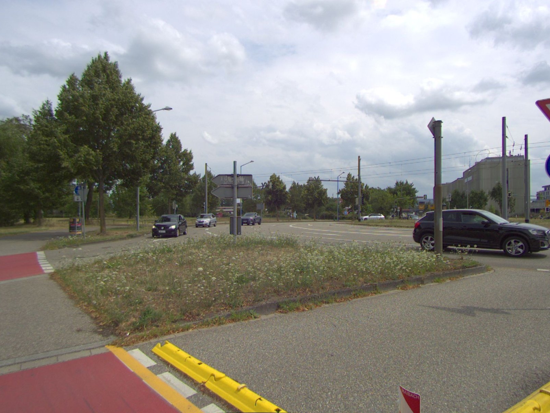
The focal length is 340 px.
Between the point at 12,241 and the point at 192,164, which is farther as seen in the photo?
the point at 192,164

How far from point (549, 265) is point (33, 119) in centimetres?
2452

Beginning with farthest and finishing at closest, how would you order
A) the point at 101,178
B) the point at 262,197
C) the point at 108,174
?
the point at 262,197, the point at 108,174, the point at 101,178

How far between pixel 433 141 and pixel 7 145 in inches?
1487

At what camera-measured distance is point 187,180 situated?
143 feet

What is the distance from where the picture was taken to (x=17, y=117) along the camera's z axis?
4244cm

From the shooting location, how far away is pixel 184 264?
8275 mm

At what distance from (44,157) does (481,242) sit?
74.6 feet

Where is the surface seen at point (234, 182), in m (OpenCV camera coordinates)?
(-1.73, -0.96, 14.26)

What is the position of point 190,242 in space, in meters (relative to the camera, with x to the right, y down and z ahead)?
(-3.34, 1.35, 13.22)

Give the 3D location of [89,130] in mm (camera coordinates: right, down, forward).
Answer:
(-12383, -4884, 22137)

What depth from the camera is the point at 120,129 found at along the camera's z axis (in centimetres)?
2103

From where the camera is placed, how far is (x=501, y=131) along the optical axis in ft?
95.6

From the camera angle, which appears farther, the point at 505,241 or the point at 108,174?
the point at 108,174

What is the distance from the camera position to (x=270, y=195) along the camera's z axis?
66892 millimetres

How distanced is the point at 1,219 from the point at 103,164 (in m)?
21.3

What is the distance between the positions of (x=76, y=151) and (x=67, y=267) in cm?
1302

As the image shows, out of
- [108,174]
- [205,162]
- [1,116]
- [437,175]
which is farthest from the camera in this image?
[205,162]

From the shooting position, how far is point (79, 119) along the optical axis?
20.6m

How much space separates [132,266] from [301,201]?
65.5 m

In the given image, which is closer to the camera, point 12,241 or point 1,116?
point 12,241

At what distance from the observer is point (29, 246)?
47.7 ft

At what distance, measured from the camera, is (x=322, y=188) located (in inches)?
2836
